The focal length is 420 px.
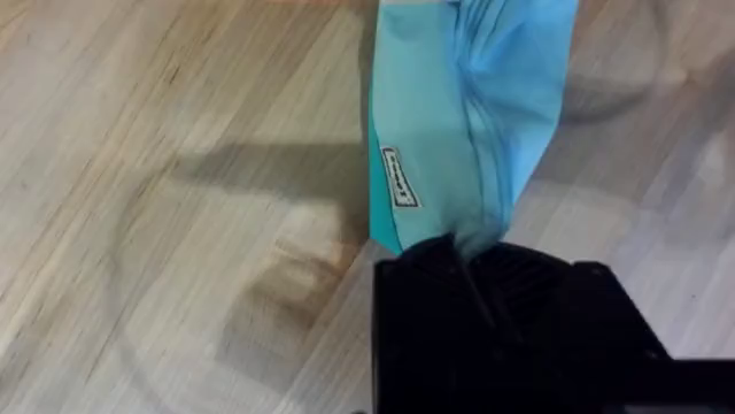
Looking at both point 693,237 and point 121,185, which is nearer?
point 121,185

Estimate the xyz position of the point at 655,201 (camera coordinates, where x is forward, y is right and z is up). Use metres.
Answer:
(0.275, 0.192, 0.006)

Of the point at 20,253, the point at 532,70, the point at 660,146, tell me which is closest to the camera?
the point at 532,70

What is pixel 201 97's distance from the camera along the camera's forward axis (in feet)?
0.800

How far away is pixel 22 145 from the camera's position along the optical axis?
234mm

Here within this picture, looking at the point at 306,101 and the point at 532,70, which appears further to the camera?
the point at 306,101

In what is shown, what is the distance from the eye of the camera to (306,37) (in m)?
0.249

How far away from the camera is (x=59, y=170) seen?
23.6cm

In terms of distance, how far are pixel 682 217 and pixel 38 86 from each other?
40.3 centimetres

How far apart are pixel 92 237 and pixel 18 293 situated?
5.0 cm

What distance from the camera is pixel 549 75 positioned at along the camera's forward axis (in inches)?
7.52

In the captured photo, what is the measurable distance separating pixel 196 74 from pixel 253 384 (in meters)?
0.185

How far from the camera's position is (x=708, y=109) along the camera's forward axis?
27.8 centimetres

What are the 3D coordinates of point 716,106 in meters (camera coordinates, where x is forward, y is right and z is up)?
(0.279, 0.235, 0.070)

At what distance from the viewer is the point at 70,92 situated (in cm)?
23.6

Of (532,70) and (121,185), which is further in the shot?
(121,185)

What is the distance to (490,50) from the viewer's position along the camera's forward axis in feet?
0.618

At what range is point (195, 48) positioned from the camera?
0.243 meters

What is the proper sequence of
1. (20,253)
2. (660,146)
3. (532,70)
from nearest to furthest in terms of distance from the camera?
(532,70) → (20,253) → (660,146)

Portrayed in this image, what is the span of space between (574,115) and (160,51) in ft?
0.840

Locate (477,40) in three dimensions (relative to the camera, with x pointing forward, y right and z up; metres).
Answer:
(0.188, 0.051, 0.077)

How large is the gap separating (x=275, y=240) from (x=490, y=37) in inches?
6.22

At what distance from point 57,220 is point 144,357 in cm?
9.2
